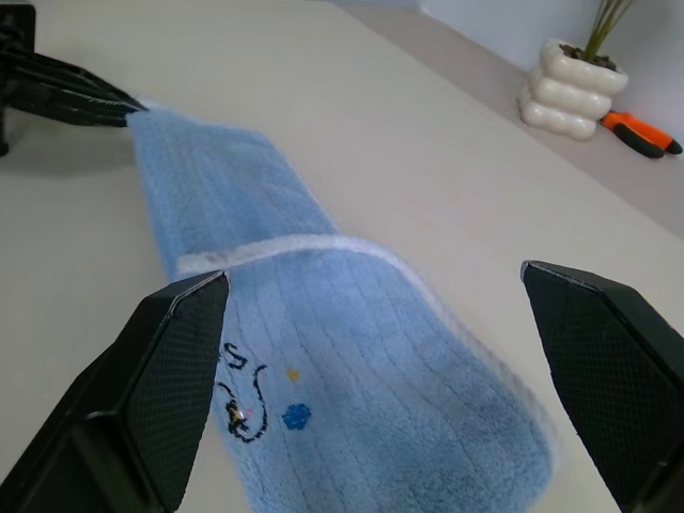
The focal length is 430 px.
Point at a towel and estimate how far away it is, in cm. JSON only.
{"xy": [353, 353], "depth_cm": 19.7}
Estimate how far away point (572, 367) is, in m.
0.082
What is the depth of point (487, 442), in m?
0.171
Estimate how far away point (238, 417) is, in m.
0.171
